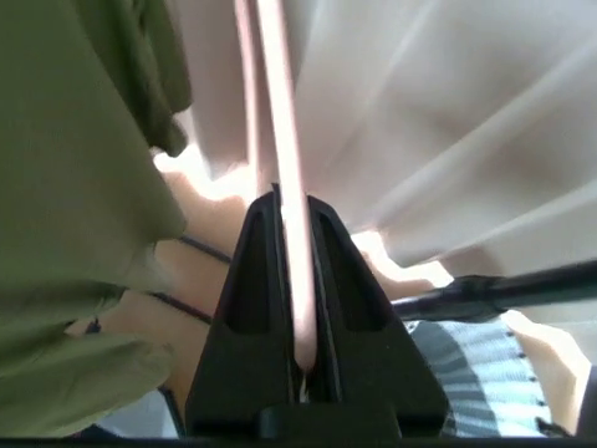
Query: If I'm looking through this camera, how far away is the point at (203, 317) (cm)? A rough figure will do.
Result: 93 cm
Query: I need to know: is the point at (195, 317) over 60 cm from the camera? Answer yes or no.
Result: yes
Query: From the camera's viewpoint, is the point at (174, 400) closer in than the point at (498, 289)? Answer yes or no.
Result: no
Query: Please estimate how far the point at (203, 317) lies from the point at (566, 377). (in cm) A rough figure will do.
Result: 95 cm
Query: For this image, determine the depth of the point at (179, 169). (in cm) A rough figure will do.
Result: 98 cm
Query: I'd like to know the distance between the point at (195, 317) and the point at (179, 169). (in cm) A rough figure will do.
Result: 36 cm
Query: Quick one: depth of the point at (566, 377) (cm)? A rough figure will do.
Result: 111 cm
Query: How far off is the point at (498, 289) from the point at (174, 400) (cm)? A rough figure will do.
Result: 80 cm
